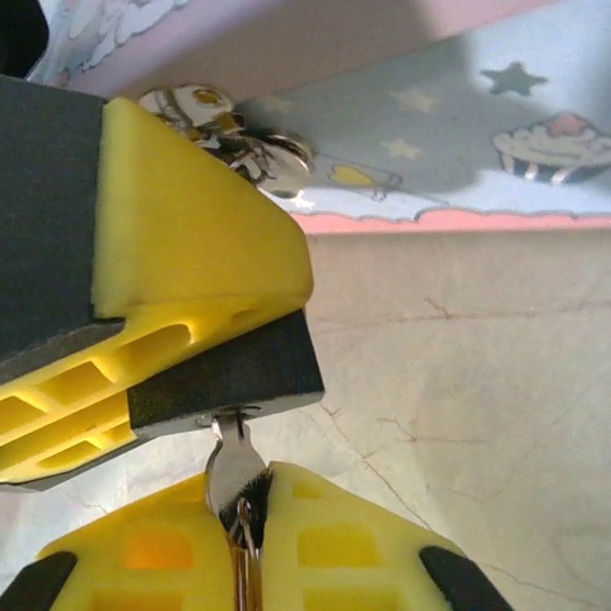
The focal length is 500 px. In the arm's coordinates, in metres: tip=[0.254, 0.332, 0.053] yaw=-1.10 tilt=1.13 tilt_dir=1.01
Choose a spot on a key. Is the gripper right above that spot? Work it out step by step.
Key: at (234, 465)
Going straight down, the gripper lands at: (246, 495)
Error right in the picture ≈ 0.009 m, after correcting for the viewing angle (in raw pixels, the point is left of the landing spot)
Error up in the picture ≈ 0.003 m
Picture right, in the arm's axes = (cos(yaw), sin(yaw)) = (cos(-1.10), sin(-1.10)) = (0.454, -0.891)
Picture up, in the arm's axes = (-sin(yaw), cos(yaw)) = (0.891, 0.454)
Move = error right · picture right + error up · picture up = 0.009 · (0.454, -0.891) + 0.003 · (0.891, 0.454) = (0.007, -0.007) m
Goal = tip + move = (0.254, 0.332) + (0.007, -0.007) = (0.261, 0.325) m
Distance to move = √(0.007² + (-0.007)²) = 0.010 m
Lined up (within 0.02 m)? 0.010 < 0.02, so yes
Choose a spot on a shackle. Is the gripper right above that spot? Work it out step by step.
Shackle: at (219, 121)
Going straight down, the gripper lands at: (246, 495)
Error right in the picture ≈ 0.019 m, after correcting for the viewing angle (in raw pixels, the point is left of the landing spot)
Error up in the picture ≈ 0.062 m
Picture right, in the arm's axes = (cos(yaw), sin(yaw)) = (cos(-1.10), sin(-1.10)) = (0.454, -0.891)
Picture up, in the arm's axes = (-sin(yaw), cos(yaw)) = (0.891, 0.454)
Move = error right · picture right + error up · picture up = 0.019 · (0.454, -0.891) + 0.062 · (0.891, 0.454) = (0.064, 0.011) m
Goal = tip + move = (0.254, 0.332) + (0.064, 0.011) = (0.318, 0.343) m
Distance to move = √(0.064² + 0.011²) = 0.065 m
Lined up (within 0.02 m)? 0.065 ≥ 0.02, so no
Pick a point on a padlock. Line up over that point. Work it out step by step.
Padlock: at (257, 369)
Going straight down, the gripper lands at: (246, 495)
Error right in the picture ≈ 0.018 m
Error up in the picture ≈ 0.017 m
Picture right, in the arm's axes = (cos(yaw), sin(yaw)) = (cos(-1.10), sin(-1.10)) = (0.454, -0.891)
Picture up, in the arm's axes = (-sin(yaw), cos(yaw)) = (0.891, 0.454)
Move = error right · picture right + error up · picture up = 0.018 · (0.454, -0.891) + 0.017 · (0.891, 0.454) = (0.023, -0.008) m
Goal = tip + move = (0.254, 0.332) + (0.023, -0.008) = (0.277, 0.324) m
Distance to move = √(0.023² + (-0.008)²) = 0.024 m
Lined up before moving (within 0.02 m)? 0.024 ≥ 0.02, so no
